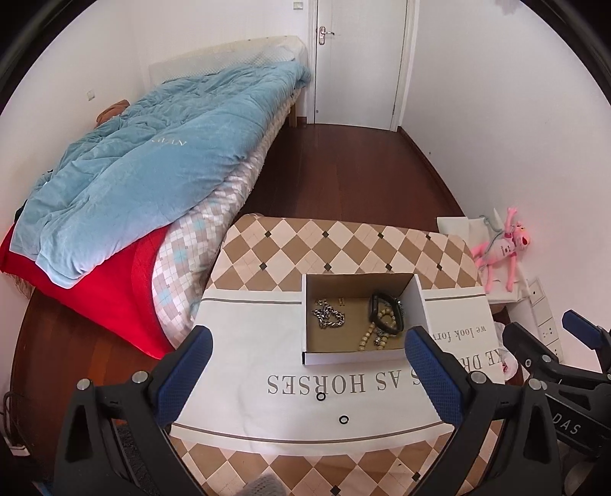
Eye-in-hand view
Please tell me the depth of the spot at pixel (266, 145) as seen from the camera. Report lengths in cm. That's 85 centimeters.
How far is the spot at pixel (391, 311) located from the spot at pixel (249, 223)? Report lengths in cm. It comes to 35 centimeters.
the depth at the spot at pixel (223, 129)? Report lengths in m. The camera is 0.54 meters from the spot at pixel (223, 129).
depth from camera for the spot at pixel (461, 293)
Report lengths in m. Around 0.41 meters.
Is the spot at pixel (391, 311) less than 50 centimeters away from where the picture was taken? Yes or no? yes
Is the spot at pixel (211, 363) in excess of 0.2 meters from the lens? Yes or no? yes
